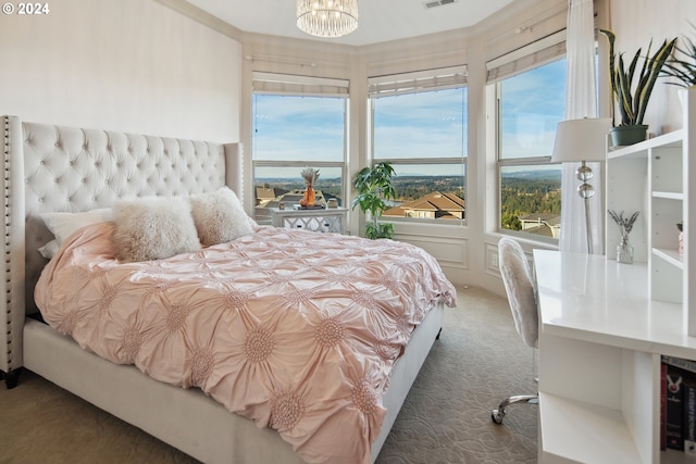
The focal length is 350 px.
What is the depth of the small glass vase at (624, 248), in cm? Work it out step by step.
Edge pixels: (625, 236), (625, 263)
True size ≈ 15.3 cm
Size in the image = 263 - 236 = 27 px
Depth = focal length · true size / size in the image = 350 · 15.3 / 27 = 198.3 cm
